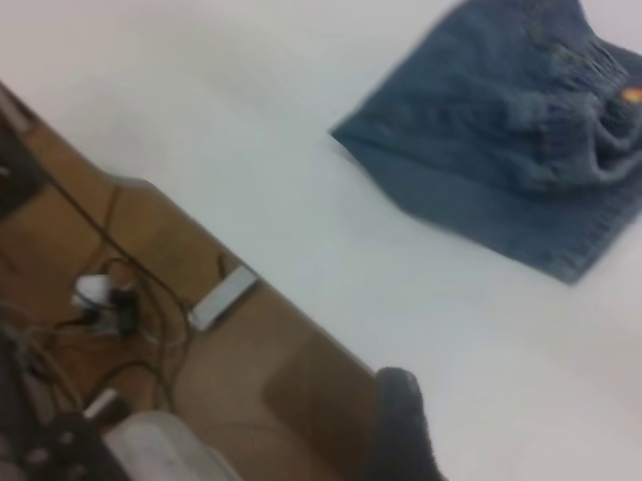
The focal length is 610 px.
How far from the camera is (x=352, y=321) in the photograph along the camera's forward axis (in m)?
0.493

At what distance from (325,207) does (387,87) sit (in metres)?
0.145

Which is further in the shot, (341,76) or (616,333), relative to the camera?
(341,76)

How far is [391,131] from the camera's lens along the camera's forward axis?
0.565 m

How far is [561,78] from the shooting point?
0.505 m

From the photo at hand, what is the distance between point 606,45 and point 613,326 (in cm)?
26.7

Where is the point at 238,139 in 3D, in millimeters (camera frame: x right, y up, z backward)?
(-78, 106, -610)

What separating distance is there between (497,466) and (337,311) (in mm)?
164

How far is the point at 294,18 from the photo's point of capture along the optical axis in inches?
26.95

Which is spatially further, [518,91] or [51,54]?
[51,54]

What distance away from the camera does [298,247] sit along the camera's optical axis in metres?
0.536

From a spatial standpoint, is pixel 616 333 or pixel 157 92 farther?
pixel 157 92

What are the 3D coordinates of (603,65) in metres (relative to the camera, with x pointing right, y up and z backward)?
(0.240, 0.151, -0.516)

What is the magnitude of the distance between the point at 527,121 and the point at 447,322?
6.62 inches

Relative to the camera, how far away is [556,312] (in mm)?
467

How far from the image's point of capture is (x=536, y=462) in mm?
419

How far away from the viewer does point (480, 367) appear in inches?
17.97

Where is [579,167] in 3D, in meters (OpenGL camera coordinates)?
(0.198, 0.059, -0.463)

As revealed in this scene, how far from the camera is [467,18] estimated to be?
1.973 feet

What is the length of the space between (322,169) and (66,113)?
304 millimetres

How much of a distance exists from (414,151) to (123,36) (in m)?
0.393
